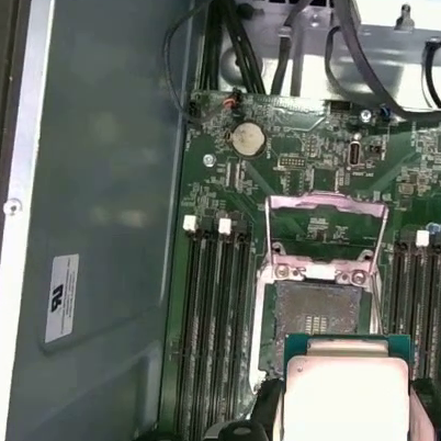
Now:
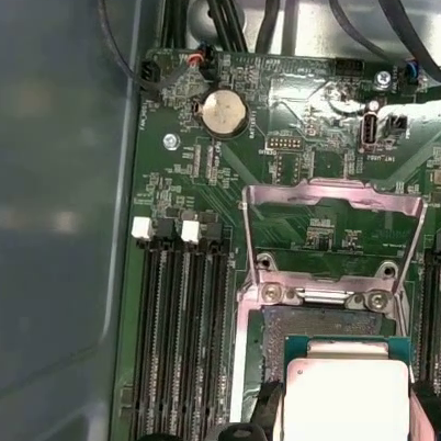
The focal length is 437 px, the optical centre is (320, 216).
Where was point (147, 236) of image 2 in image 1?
[193, 229]
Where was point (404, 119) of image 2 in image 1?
[379, 146]
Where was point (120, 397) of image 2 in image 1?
[170, 346]
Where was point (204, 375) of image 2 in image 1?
[232, 331]
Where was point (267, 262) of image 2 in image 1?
[278, 249]
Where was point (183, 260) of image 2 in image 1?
[217, 247]
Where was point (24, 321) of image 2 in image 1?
[123, 283]
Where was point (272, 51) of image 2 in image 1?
[283, 91]
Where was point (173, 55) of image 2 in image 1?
[210, 95]
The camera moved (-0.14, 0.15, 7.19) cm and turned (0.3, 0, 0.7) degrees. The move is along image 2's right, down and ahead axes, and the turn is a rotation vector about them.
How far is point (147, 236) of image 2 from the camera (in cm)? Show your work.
Match in image 1: (193, 229)
Lens distortion: small
Corrected for the turn = (193, 229) rotated by (-0.3, 0, -0.7) degrees = (193, 233)
Disparity in x = 193 - 147 = 46 px
Pixels from centre = 193 - 320 = -127 px
Depth = (focal length × move right - pixels from centre × move ahead) / disparity = (437 × (-0.14) - (-127) × 7.19) / 46 = (-61.18 - (-913.13)) / 46 = 851.95 / 46 = 18.5 cm
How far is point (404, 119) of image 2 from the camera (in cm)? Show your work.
Match in image 1: (379, 146)
Lens distortion: small
Corrected for the turn = (379, 146) rotated by (-0.3, 0, -0.7) degrees = (378, 148)
Disparity in y = 148 - 119 = 29 px
Pixels from centre = 148 - 216 = -68 px
Depth = (focal length × move down - pixels from centre × move ahead) / disparity = (437 × 0.15 - (-68) × 7.19) / 29 = (65.55 - (-488.92)) / 29 = 554.47 / 29 = 19.1 cm
